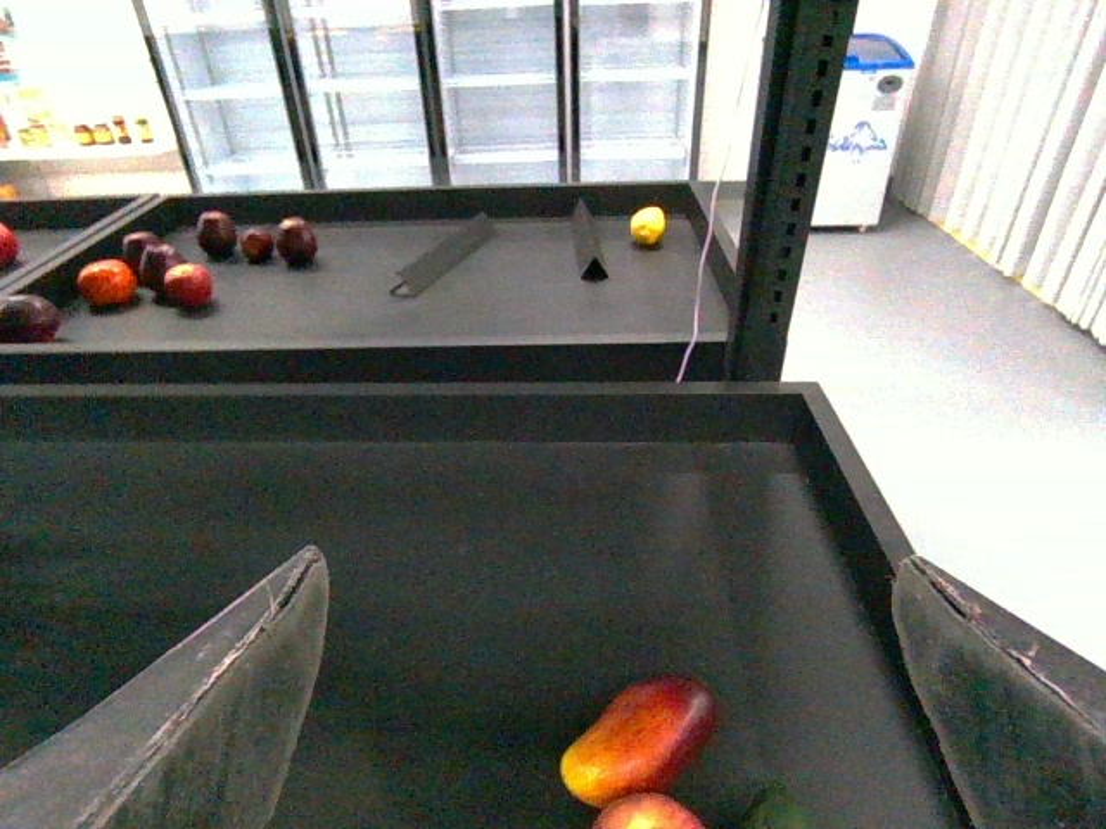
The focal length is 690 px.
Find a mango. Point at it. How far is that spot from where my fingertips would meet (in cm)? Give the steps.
Where the fingertips would meet: at (607, 577), depth ~ 10.0 cm
Mango: at (659, 724), depth ~ 46.3 cm
Forward = object depth - fingertip depth = 46.3 - 10.0 = 36.3 cm
Right of the fingertips ~ 6.3 cm
Down from the fingertips ~ 18.1 cm
Straight-line distance = sqrt(forward**2 + right**2 + down**2) = sqrt(36.3**2 + 6.3**2 + 18.1**2) = 41.0 cm
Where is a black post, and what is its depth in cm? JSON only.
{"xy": [807, 30], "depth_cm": 59.9}
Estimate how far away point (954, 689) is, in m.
0.09
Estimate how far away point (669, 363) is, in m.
0.89
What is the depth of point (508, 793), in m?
0.47
